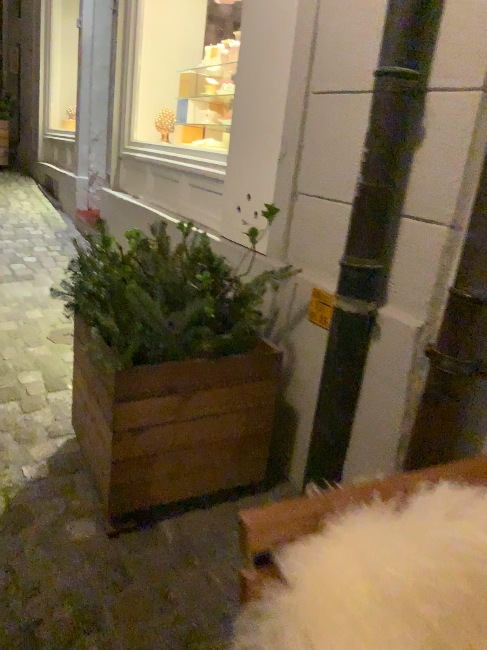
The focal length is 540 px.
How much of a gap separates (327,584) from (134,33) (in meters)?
3.58

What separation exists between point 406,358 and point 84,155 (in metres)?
3.82

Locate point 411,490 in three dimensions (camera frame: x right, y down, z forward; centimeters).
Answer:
(21, 21, 66)

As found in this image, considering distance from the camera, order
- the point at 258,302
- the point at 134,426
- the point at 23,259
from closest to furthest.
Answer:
the point at 134,426 → the point at 258,302 → the point at 23,259

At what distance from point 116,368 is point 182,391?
222mm

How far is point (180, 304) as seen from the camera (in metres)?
1.62

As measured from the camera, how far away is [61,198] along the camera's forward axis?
16.2ft

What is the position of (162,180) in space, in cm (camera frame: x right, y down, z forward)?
(-45, -78, 305)

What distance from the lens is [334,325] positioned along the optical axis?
59.4 inches

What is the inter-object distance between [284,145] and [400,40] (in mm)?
638

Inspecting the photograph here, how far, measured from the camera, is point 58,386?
223 centimetres

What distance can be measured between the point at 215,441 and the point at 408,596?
3.64ft

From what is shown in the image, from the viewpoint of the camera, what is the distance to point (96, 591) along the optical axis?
55.9 inches

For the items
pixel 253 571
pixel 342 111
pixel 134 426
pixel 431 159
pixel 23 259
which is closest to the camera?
pixel 253 571

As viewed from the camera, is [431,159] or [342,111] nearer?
[431,159]

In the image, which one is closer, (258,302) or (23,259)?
(258,302)

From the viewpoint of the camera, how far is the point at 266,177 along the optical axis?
2.03 metres

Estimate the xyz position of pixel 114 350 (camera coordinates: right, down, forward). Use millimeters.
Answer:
(-336, 85, 1416)

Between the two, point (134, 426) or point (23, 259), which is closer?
point (134, 426)

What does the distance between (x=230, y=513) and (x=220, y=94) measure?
259cm

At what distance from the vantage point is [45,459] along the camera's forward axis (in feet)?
6.07

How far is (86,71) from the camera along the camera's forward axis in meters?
4.28

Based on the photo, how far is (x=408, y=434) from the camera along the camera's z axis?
135 cm
